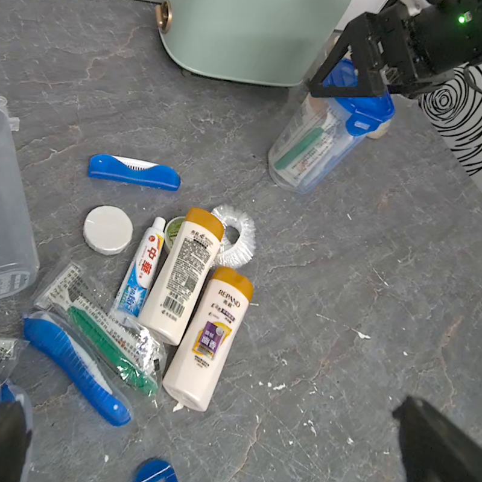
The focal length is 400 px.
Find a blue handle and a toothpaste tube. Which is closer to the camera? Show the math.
Blue handle: pixel (46, 336), depth ≈ 30.3 cm
Toothpaste tube: pixel (146, 263), depth ≈ 37.0 cm
Depths: 30.3 < 37.0
Answer: blue handle
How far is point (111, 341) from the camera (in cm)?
31.4
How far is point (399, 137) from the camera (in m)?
0.699
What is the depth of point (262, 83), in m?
0.591
